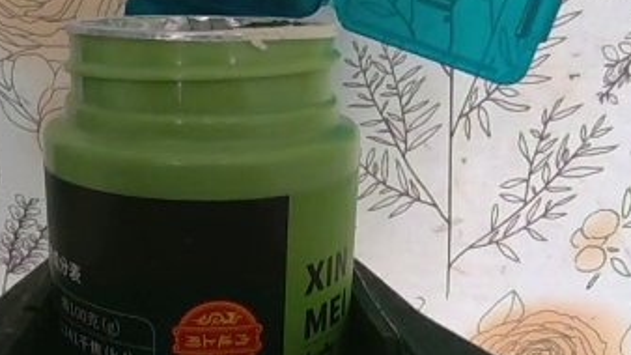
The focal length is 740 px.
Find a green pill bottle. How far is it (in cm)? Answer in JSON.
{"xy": [204, 148], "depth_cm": 9.3}
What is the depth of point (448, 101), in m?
0.18
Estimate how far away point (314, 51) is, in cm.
9.7
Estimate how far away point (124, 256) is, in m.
0.10
